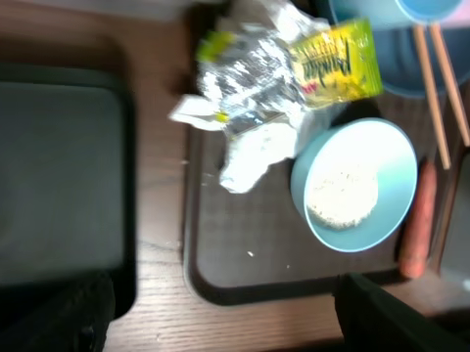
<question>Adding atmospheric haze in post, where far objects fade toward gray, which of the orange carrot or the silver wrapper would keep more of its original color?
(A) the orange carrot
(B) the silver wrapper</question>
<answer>B</answer>
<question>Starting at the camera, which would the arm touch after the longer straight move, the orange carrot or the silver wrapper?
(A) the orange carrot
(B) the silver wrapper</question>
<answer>A</answer>
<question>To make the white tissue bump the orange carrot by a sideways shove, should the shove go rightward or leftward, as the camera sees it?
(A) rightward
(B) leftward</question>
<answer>A</answer>
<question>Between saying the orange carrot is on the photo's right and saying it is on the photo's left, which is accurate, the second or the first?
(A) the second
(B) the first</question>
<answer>B</answer>
